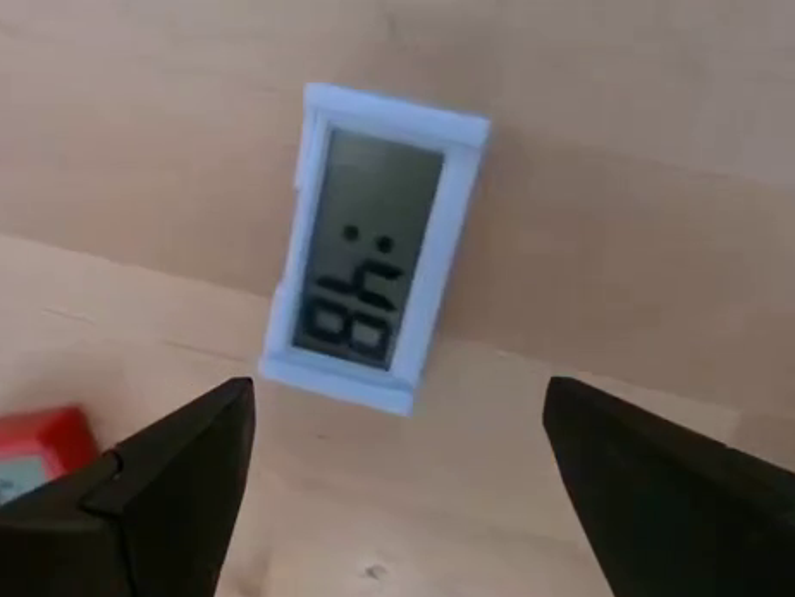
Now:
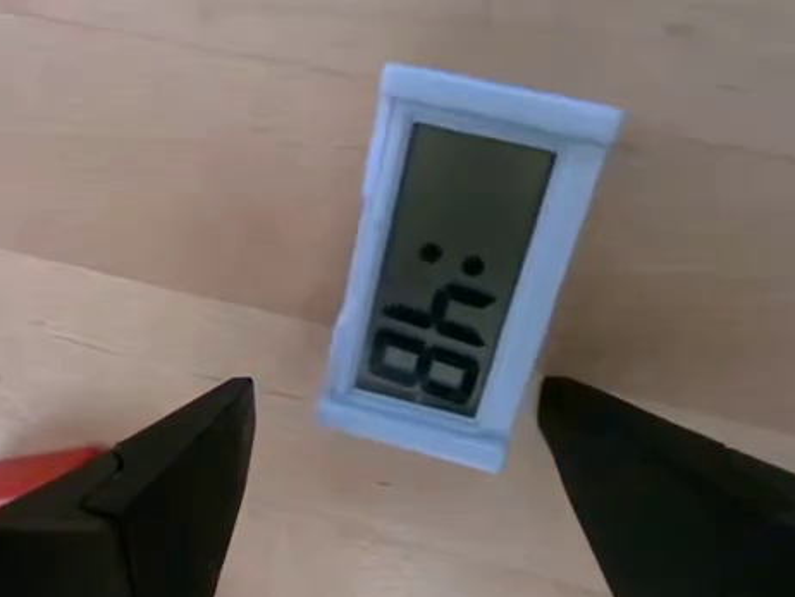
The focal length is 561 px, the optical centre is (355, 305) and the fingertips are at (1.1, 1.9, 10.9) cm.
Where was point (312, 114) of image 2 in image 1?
[257, 120]
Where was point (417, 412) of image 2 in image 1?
[344, 366]
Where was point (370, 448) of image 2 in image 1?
[305, 399]
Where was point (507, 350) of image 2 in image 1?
[412, 313]
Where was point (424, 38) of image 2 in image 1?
[347, 61]
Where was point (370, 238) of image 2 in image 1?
[302, 222]
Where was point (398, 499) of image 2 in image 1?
[329, 444]
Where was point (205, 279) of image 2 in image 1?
[168, 259]
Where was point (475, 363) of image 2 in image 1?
[388, 325]
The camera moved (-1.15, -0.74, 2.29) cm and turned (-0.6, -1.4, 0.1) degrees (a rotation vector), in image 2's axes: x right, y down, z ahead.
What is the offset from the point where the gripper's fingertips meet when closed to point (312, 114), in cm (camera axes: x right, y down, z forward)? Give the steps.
Match in image 1: (257, 120)
Lens distortion: small
Without the rotation = (257, 120) rotated by (0.6, 1.4, -0.1) degrees = (270, 114)
Disparity in x = 270 − 312 = -42 px
Pixels from centre = 270 − 355 = -85 px
Depth = (focal length × move right − pixels from centre × move ahead) / disparity = (561 × (-1.15) − (-85) × 2.29) / (-42) = (-645.15 − (-194.65)) / (-42) = -450.5 / (-42) = 10.7 cm
Right of the camera = (x − centre x) × depth / focal length = (312 − 355) × 10.7 / 561 = -0.8 cm
Down from the camera = (y − centre y) × depth / focal length = (114 − 305) × 10.7 / 561 = -3.6 cm
From the fingertips = (right, down, depth) − fingertips = (-0.8, -3.6, 10.7) − (1.1, 1.9, 10.9) = (-1.9, -5.5, -0.2) cm
Between the fingers? no
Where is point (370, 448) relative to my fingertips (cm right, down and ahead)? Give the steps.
Match in image 1: (305, 399)
Lens distortion: small
Without the rotation = (305, 399) rotated by (0.6, 1.4, -0.1) degrees = (319, 393)
Disparity in y = 393 − 448 = -55 px
Pixels from centre = 393 − 305 = 88 px
Depth = (focal length × move down − pixels from centre × move ahead) / disparity = (561 × (-0.74) − 88 × 2.29) / (-55) = (-415.14 − 201.52) / (-55) = -616.66 / (-55) = 11.2 cm
Right of the camera = (x − centre x) × depth / focal length = (370 − 355) × 11.2 / 561 = 0.3 cm
Down from the camera = (y − centre y) × depth / focal length = (448 − 305) × 11.2 / 561 = 2.9 cm
From the fingertips = (right, down, depth) − fingertips = (0.3, 2.9, 11.2) − (1.1, 1.9, 10.9) = (-0.8, 1.0, 0.3) cm
Between the fingers? maybe
